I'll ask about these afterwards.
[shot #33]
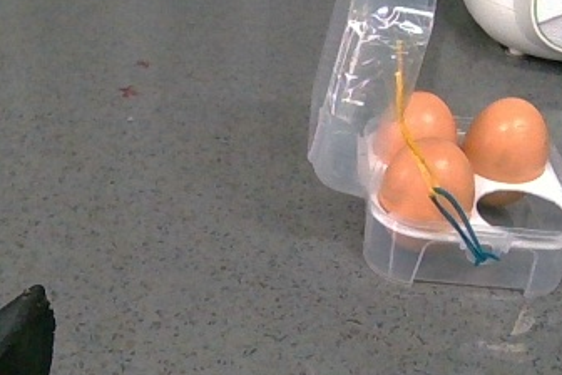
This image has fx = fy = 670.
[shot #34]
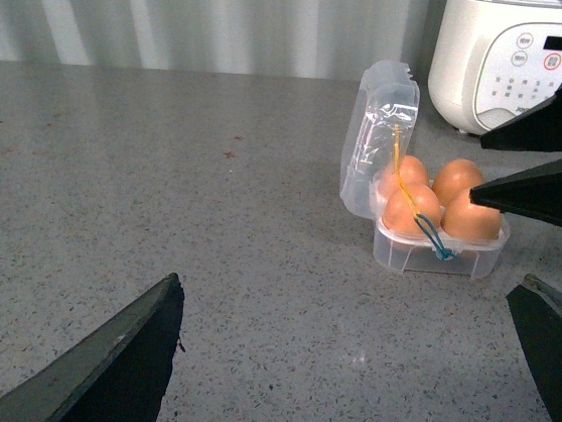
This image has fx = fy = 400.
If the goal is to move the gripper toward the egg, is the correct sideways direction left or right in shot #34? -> right
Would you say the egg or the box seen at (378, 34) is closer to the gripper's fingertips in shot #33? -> the box
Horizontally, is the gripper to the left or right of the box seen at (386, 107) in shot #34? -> left
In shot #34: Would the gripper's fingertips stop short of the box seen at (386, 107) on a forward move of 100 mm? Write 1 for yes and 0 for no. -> 1
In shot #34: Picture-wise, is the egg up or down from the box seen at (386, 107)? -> down
